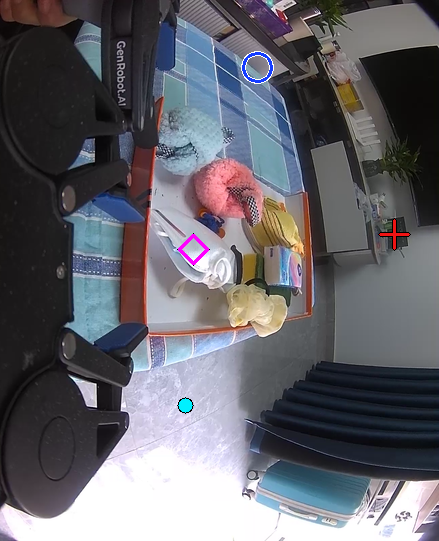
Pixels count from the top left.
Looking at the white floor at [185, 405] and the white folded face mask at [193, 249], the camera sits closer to the white folded face mask.
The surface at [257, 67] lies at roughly 0.65 m from the camera.
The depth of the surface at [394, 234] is 1.19 m.
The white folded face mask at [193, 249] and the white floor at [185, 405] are 0.69 m apart.
